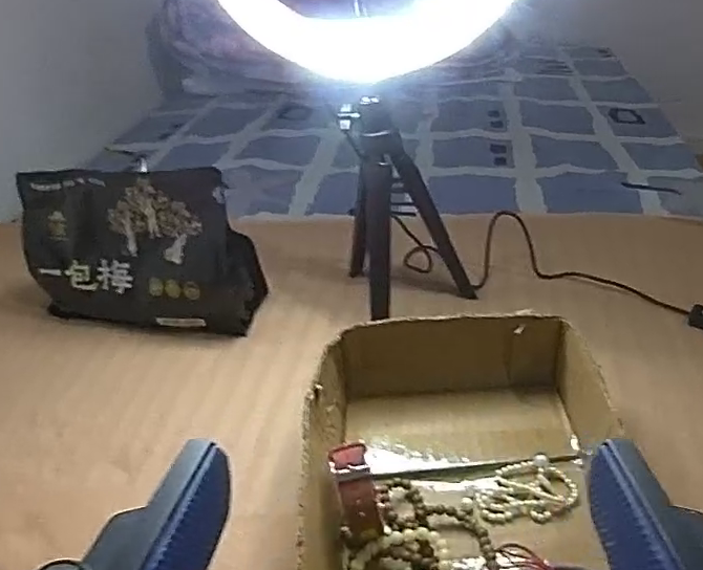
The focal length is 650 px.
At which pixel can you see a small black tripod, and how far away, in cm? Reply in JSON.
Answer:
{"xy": [385, 223], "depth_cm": 50.6}

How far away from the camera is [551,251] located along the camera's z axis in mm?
628

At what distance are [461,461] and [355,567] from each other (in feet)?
0.362

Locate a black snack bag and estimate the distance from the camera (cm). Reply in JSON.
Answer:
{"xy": [139, 266], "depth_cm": 55.6}

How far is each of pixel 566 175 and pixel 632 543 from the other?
79.1cm

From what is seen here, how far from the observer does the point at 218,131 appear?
108.1 cm

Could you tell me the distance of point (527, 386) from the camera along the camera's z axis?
45.6 centimetres

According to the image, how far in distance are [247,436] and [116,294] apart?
0.690 feet

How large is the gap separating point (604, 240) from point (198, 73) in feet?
3.082

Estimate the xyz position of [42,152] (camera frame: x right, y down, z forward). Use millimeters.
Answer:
(-508, -213, 954)

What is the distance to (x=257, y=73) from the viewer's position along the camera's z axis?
1252mm

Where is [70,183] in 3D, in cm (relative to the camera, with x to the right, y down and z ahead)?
(-25.8, -9.1, 54.6)

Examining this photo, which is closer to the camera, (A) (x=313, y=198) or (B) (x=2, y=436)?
(B) (x=2, y=436)

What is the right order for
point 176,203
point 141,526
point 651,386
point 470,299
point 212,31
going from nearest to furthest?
point 141,526 < point 651,386 < point 176,203 < point 470,299 < point 212,31

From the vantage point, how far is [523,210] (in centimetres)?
73.1

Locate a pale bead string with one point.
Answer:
(528, 490)

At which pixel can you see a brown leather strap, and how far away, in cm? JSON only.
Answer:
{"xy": [357, 490], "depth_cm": 33.0}

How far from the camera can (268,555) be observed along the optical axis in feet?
1.184

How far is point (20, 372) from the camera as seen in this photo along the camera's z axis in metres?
0.535

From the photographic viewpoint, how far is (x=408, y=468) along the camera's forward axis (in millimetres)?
401

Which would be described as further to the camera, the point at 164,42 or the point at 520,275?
the point at 164,42

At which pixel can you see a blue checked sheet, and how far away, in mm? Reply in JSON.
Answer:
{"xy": [528, 150], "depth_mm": 902}
